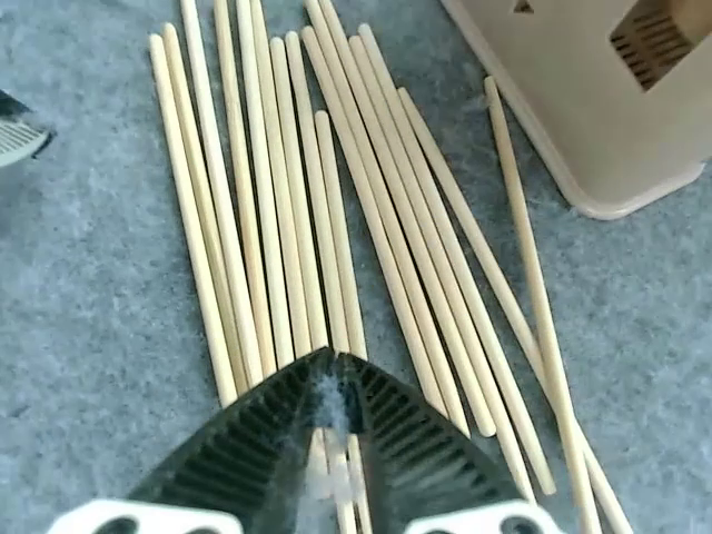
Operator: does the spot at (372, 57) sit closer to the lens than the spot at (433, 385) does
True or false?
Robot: False.
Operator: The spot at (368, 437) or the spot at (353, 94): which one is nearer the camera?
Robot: The spot at (368, 437) is closest.
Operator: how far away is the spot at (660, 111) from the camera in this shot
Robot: Close to 152 millimeters.
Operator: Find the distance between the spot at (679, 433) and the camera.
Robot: 183 millimeters or so.
